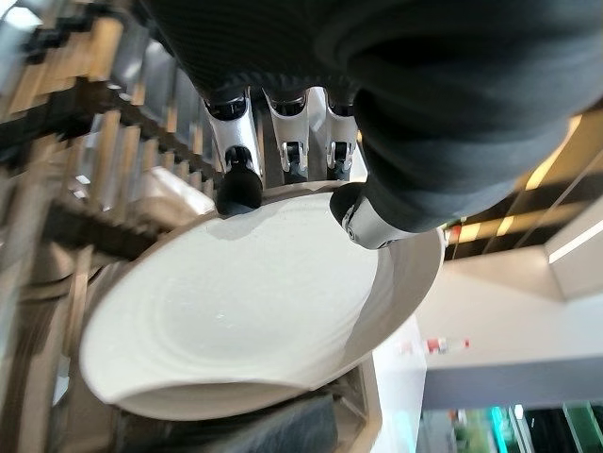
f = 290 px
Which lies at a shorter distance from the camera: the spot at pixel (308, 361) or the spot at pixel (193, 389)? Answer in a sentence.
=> When the spot at pixel (308, 361) and the spot at pixel (193, 389) are compared by distance to the camera, the closer is the spot at pixel (193, 389).
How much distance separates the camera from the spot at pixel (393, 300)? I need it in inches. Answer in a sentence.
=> The spot at pixel (393, 300) appears at a camera distance of 9.3 inches.
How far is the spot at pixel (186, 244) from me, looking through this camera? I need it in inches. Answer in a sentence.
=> Measured from the camera, the spot at pixel (186, 244) is 5.9 inches away.
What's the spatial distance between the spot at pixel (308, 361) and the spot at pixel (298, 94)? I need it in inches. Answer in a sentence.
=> From the spot at pixel (308, 361) to the spot at pixel (298, 94) it is 8.4 inches.
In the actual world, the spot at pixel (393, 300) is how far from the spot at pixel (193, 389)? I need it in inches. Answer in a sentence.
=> Taking depth into account, the spot at pixel (393, 300) and the spot at pixel (193, 389) are 6.5 inches apart.
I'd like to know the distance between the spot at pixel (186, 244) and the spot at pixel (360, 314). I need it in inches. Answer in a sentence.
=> The segment joining the spot at pixel (186, 244) and the spot at pixel (360, 314) has a length of 6.3 inches.
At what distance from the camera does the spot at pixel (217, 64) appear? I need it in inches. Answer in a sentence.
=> From where the picture was taken, the spot at pixel (217, 64) is about 3.1 inches away.
